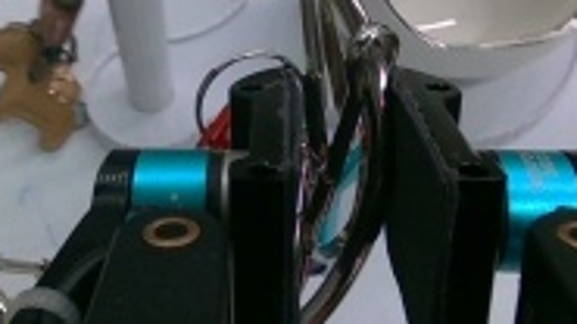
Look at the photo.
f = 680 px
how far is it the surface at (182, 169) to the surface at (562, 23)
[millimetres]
233
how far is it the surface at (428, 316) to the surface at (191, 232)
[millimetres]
32
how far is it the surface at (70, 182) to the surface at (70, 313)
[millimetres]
240
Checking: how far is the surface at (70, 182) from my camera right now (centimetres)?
29.7
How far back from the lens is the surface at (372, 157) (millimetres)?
102
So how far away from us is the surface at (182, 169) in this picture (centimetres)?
8.4
